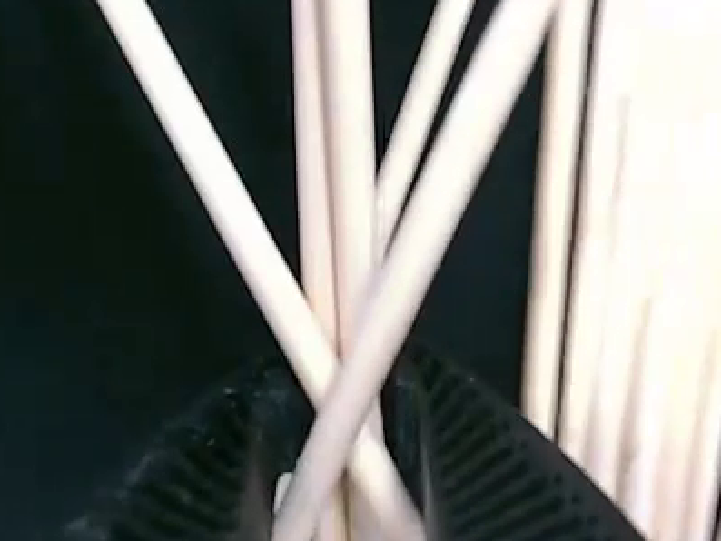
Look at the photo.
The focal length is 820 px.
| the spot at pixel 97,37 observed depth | 14.0cm |
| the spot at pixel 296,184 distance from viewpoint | 14.1cm |
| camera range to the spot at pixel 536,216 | 14.3cm |
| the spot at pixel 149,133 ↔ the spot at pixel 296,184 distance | 2.6cm |
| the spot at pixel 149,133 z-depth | 14.2cm |
